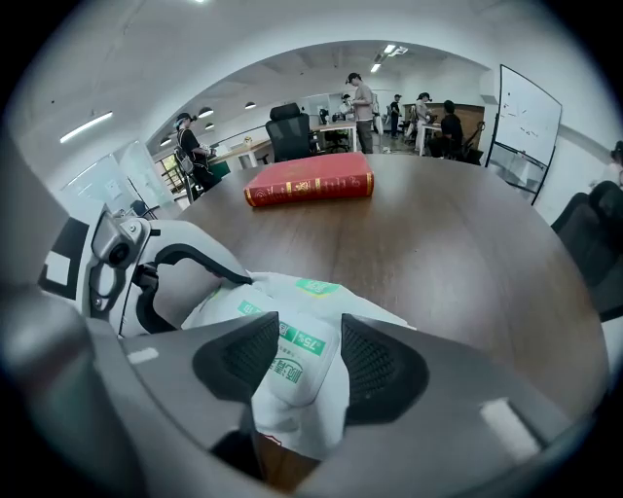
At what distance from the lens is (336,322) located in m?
0.10

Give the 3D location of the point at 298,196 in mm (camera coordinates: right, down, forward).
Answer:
(-28, -100, 304)

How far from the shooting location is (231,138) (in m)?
2.51

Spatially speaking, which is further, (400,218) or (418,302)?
(400,218)

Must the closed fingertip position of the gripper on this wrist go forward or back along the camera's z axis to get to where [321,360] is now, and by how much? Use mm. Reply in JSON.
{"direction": "back", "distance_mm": 25}

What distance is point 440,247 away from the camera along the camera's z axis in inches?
6.63

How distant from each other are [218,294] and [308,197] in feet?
0.80

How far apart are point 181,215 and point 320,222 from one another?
1.857ft

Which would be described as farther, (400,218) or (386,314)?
(400,218)

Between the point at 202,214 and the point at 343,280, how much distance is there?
469 mm

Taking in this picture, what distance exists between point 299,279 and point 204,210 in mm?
469

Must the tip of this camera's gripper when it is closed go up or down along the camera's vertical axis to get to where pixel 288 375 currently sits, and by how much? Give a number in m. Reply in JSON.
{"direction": "down", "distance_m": 0.034}

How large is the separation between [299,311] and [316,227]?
16.1 centimetres

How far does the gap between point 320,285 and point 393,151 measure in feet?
14.93

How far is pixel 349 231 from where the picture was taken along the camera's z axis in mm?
223

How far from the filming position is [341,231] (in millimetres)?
226

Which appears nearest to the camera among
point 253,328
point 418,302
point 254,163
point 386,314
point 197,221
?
point 253,328

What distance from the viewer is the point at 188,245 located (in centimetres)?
11.2

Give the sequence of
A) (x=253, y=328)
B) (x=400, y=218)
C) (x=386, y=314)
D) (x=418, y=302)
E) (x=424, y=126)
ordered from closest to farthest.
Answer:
(x=253, y=328), (x=386, y=314), (x=418, y=302), (x=400, y=218), (x=424, y=126)

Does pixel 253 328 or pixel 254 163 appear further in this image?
pixel 254 163

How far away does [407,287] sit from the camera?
0.14 meters

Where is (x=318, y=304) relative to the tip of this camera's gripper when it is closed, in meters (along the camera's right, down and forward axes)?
(0.013, -0.004, 0.006)

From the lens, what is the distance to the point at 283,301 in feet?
0.39

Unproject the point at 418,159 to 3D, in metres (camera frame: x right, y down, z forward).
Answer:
(0.396, -0.316, 0.432)

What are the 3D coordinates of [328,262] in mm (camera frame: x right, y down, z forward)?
(22, 24, 190)

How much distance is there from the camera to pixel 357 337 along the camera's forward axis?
2.92 inches

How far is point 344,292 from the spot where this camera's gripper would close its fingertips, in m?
0.04
